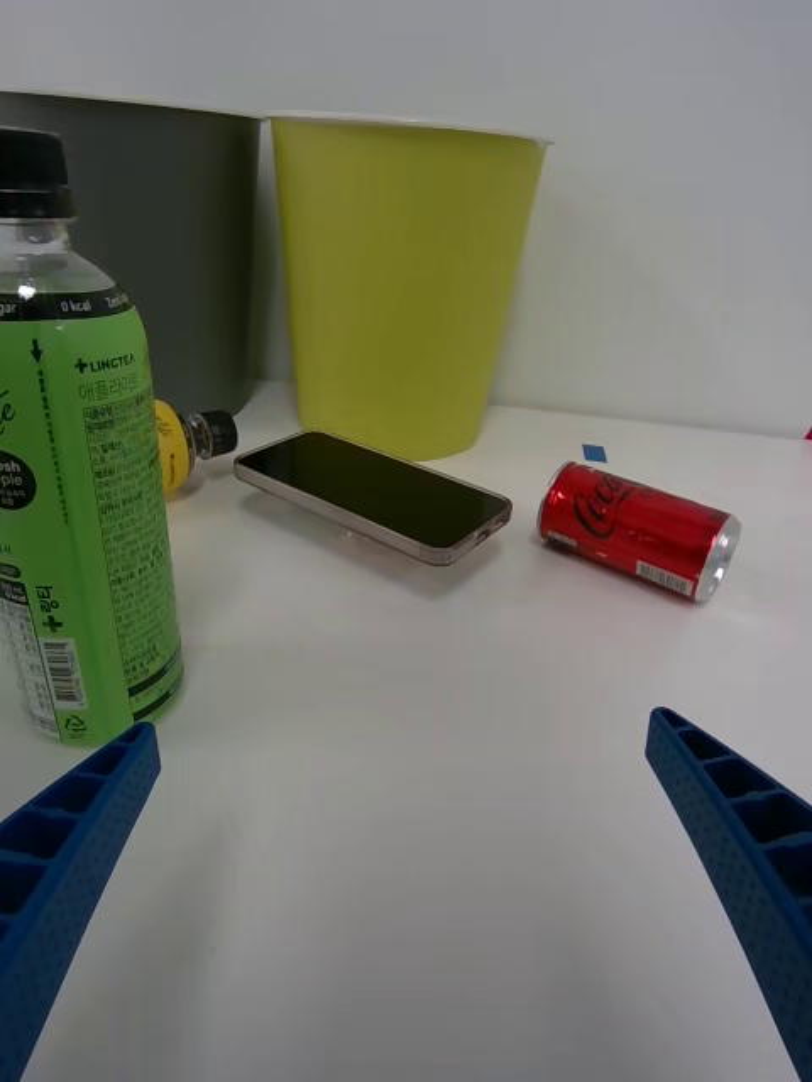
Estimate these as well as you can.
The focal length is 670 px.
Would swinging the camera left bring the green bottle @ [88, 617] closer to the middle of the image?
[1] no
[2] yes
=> 2
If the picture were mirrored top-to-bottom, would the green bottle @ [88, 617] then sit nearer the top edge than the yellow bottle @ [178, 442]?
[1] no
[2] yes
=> 2
